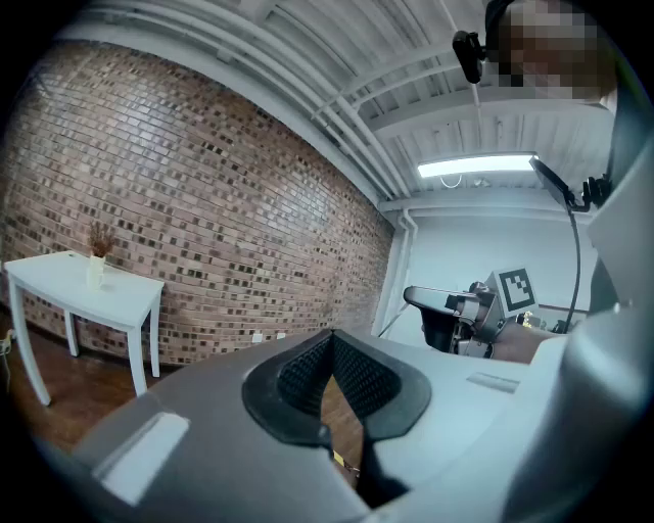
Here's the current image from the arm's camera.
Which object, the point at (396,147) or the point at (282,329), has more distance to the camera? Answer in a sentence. When the point at (396,147) and the point at (282,329) are compared by camera distance, the farther is the point at (396,147).
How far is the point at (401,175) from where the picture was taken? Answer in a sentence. From where the picture was taken, the point at (401,175) is about 2.24 m away.
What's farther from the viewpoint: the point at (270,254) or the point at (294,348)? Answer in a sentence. In this photo, of the point at (270,254) and the point at (294,348), the more distant one is the point at (270,254).
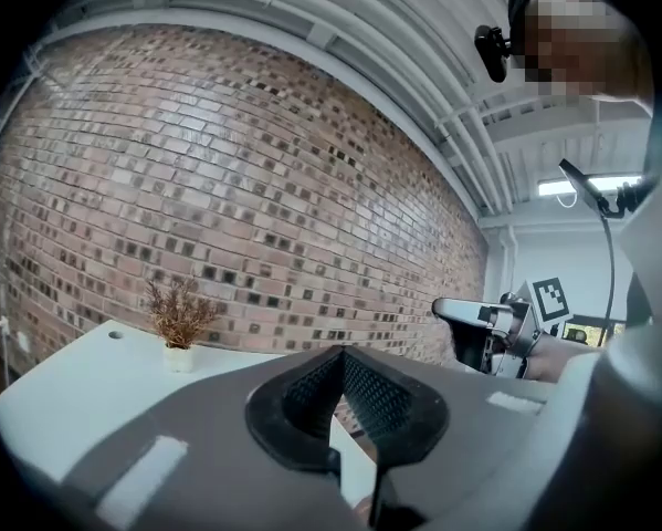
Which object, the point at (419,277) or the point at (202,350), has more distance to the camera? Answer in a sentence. When the point at (419,277) and the point at (202,350) are compared by camera distance, the farther is the point at (419,277).
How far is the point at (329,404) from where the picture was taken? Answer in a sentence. From where the picture was taken, the point at (329,404) is about 0.08 m away.
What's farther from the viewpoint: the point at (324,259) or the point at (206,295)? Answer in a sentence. In this photo, of the point at (324,259) and the point at (206,295), the more distant one is the point at (324,259).
